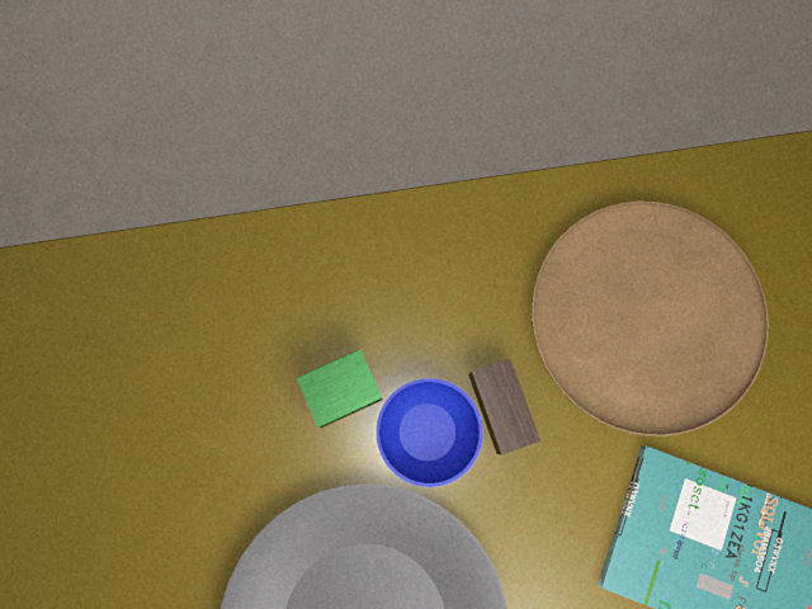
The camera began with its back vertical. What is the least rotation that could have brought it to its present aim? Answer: 80 degrees
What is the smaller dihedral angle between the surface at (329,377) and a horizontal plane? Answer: 0 degrees
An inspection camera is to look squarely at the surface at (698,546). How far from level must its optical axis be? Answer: 90 degrees
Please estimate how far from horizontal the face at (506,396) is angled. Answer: 0 degrees
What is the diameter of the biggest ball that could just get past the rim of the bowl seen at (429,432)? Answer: 0.087 meters
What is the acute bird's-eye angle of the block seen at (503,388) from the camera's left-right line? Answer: 71 degrees
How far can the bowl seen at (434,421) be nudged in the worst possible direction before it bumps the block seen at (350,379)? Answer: 0.004 meters
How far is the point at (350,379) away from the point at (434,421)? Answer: 0.092 meters
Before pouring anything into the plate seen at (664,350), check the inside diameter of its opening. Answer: 0.219 meters
